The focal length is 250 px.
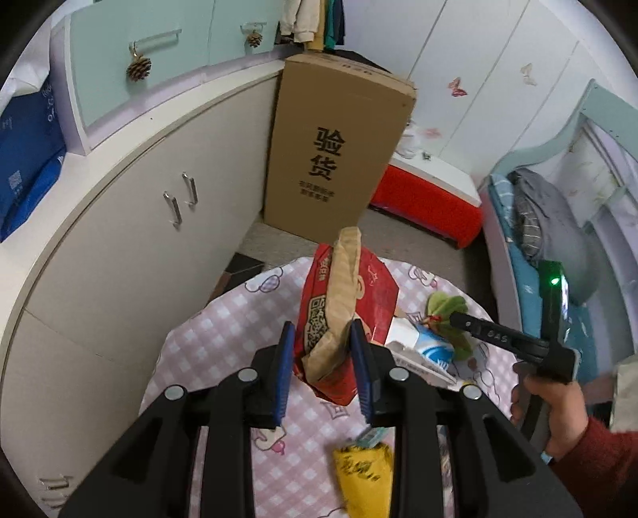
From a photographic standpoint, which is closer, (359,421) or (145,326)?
(359,421)

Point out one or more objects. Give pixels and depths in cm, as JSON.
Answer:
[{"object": "tall cardboard box", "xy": [339, 148], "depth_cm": 80.3}, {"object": "round pink checked table", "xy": [223, 330], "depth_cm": 24.5}, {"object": "yellow wrapper", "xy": [364, 473], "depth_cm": 15.9}]

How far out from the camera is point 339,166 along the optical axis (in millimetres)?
870

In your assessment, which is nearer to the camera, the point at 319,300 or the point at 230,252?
the point at 319,300

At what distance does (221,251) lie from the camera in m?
0.859

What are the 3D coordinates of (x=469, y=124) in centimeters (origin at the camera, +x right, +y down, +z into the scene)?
(89.7, -86.1, 110.2)

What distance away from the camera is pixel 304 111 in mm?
708

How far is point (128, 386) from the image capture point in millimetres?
420

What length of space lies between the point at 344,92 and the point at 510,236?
1.112m

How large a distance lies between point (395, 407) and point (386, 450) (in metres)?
0.180

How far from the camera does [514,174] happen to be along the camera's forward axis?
44.67 inches

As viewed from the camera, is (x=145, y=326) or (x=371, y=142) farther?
(x=371, y=142)

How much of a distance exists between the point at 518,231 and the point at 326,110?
114.5 cm

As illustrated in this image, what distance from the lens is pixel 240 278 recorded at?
1.034 m

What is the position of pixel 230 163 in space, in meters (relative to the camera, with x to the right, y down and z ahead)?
(-0.271, -0.305, 0.650)

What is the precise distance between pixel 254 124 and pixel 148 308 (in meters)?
0.622

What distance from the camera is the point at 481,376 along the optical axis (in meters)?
0.278

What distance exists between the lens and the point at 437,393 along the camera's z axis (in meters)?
0.067
